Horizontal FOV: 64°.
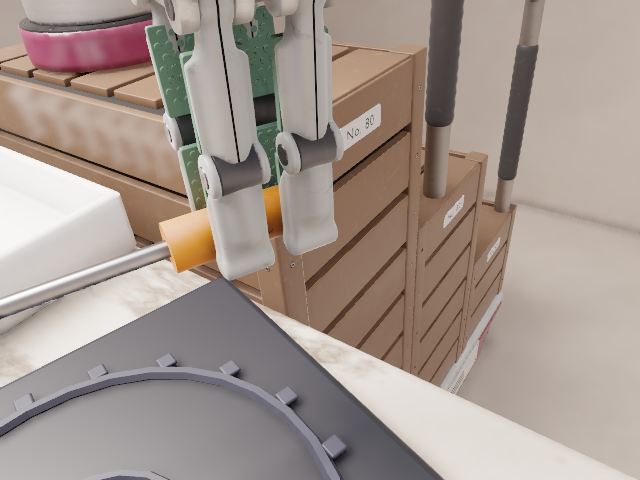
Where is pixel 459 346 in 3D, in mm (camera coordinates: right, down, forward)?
(286, 218, 1042)

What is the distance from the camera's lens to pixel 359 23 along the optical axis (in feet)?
6.05

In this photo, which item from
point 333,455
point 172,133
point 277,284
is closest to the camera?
point 172,133

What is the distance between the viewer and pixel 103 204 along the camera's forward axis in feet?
1.27

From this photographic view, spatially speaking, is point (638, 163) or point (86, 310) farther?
point (638, 163)

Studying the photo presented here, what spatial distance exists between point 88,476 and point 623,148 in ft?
5.60

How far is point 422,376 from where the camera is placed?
880 millimetres

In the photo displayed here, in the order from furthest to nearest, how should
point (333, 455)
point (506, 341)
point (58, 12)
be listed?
point (506, 341) > point (58, 12) > point (333, 455)

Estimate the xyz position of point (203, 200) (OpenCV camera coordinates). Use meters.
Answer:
(-0.050, -0.017, 0.219)

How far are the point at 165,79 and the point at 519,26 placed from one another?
1612mm

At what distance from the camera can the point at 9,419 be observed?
273 mm

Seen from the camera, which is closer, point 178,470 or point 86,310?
point 178,470

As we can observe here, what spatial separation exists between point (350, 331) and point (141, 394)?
314 mm

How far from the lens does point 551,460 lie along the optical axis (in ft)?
0.83

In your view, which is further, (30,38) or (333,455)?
(30,38)

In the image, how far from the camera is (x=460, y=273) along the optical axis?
34.95 inches

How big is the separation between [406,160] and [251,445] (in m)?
0.38

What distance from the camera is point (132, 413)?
27.8 centimetres

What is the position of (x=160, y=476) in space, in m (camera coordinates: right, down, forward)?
(-0.076, 0.112, 0.240)

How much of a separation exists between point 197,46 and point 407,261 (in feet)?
1.73

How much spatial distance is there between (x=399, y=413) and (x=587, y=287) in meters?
1.38

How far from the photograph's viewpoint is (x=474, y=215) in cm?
85.0

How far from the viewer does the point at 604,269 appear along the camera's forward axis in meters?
1.52
